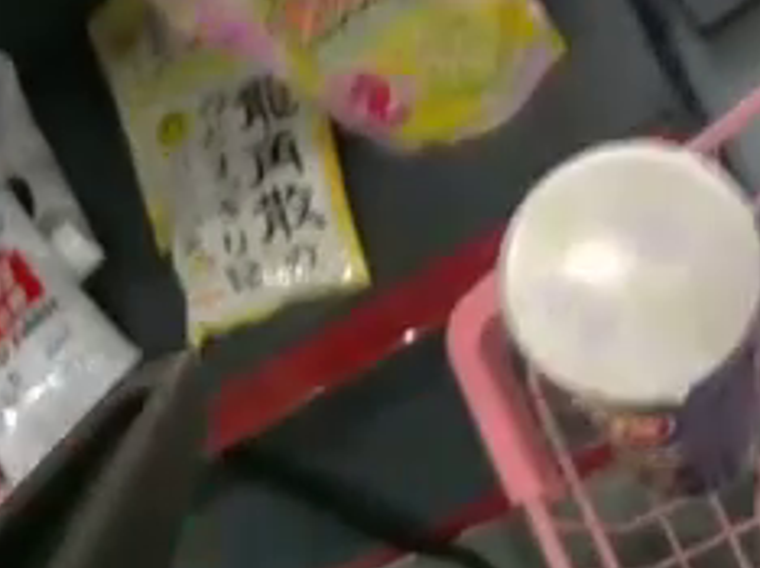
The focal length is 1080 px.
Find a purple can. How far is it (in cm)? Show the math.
Pixel: (638, 296)
Endpoints: (505, 318), (758, 318)
Size in the image = 758 - 505 = 253 px
Real size ~ 6.6 cm
Depth = focal length * real size / size in the image = 1080 * 6.6 / 253 = 28.2 cm
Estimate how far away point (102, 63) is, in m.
0.72
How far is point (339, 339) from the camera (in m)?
0.68
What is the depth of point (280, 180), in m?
0.66
